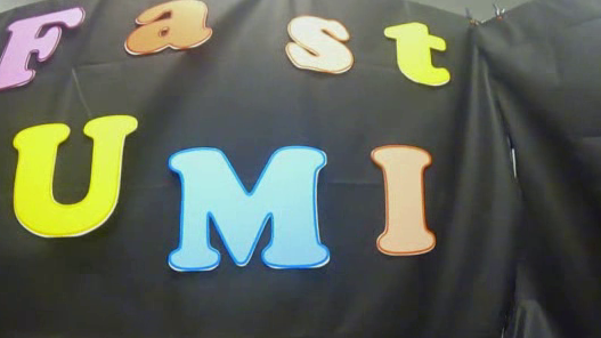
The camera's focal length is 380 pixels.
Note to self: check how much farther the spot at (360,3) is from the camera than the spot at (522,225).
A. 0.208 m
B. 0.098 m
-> A. 0.208 m
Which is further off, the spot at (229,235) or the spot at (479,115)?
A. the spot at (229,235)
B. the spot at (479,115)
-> B. the spot at (479,115)
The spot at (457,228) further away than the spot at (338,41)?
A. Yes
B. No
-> B. No
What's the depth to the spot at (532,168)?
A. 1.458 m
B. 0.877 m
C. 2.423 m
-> B. 0.877 m
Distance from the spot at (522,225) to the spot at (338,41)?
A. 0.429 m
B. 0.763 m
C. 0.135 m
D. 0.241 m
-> B. 0.763 m
